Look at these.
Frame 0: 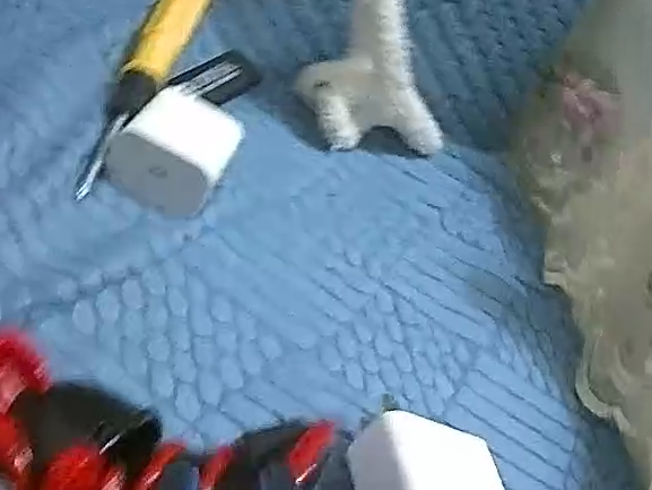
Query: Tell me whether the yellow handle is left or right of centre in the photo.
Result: left
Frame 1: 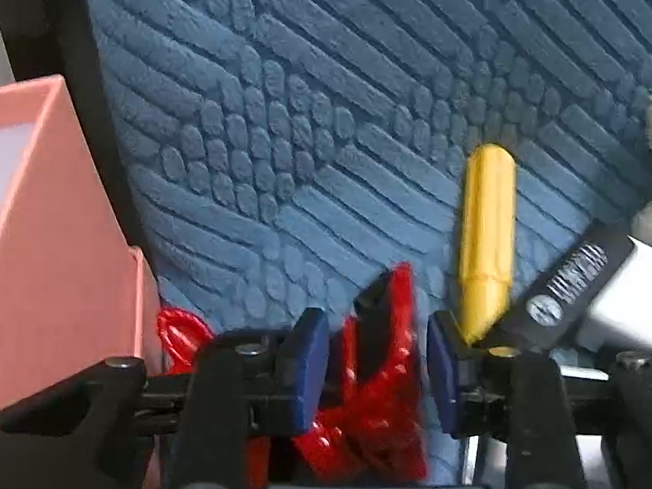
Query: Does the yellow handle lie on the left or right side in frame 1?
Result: right
